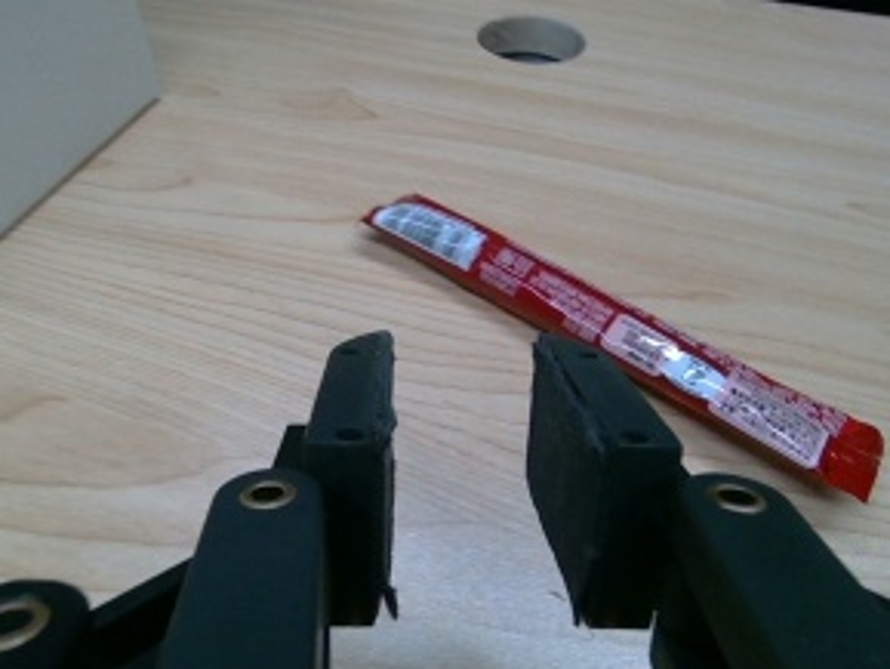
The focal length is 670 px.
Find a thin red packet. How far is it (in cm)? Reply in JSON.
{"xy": [833, 445], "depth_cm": 15.2}
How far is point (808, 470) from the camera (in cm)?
15.0
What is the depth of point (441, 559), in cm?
14.5
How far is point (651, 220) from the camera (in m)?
0.22
